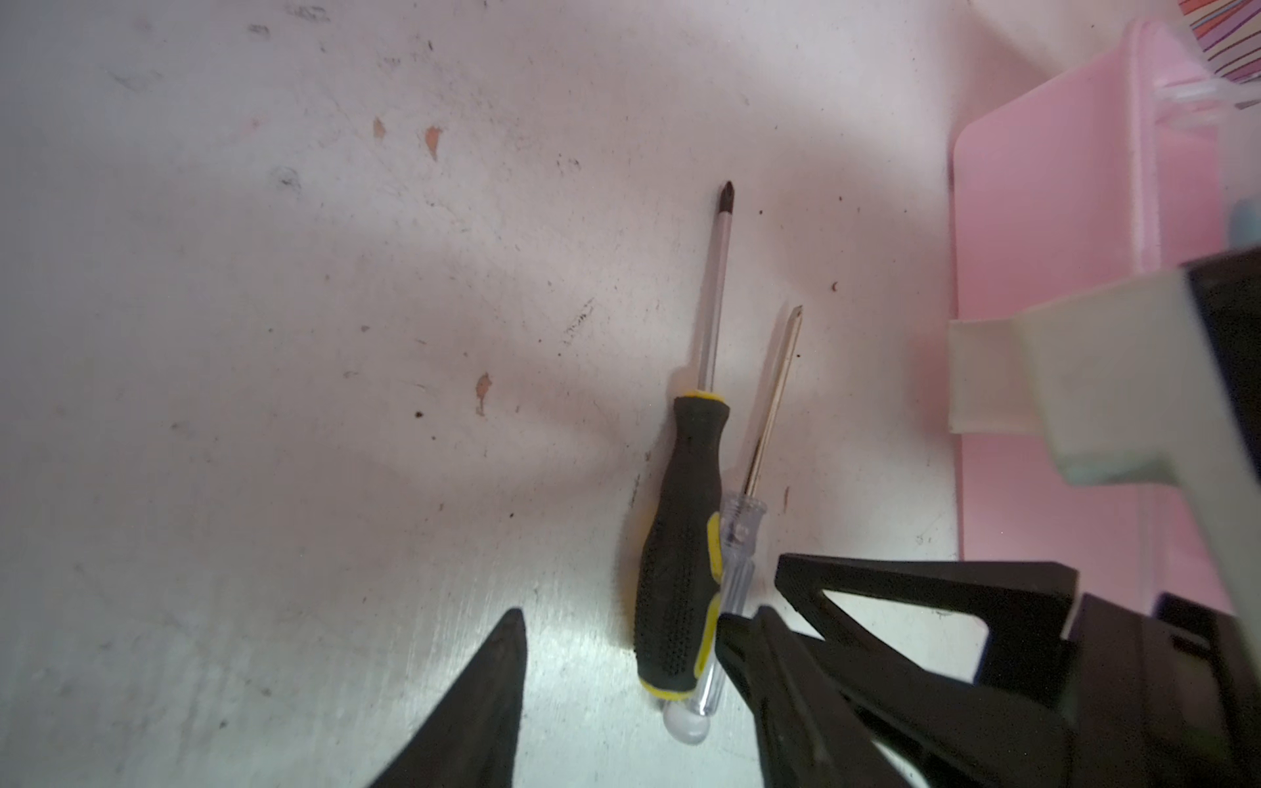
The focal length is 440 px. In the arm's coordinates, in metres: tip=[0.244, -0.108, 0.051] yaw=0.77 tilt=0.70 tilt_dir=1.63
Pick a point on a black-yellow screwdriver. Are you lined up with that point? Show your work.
Black-yellow screwdriver: pixel (680, 565)
Spot straight below the gripper: (560, 574)
Gap right in the picture ≈ 0.029 m
Gap up in the picture ≈ 0.004 m
Picture right, in the arm's axes = (cos(yaw), sin(yaw)) = (cos(0.77), sin(0.77)) = (0.718, 0.696)
Picture up, in the arm's axes = (-sin(yaw), cos(yaw)) = (-0.696, 0.718)
Move = gap right · picture right + gap up · picture up = 0.029 · (0.718, 0.696) + 0.004 · (-0.696, 0.718) = (0.018, 0.023) m
Target = tip + move = (0.244, -0.108) + (0.018, 0.023) = (0.262, -0.085) m
Length of the move = √(0.018² + 0.023²) = 0.029 m
Lined up (within 0.02 m)? 0.029 ≥ 0.02, so no
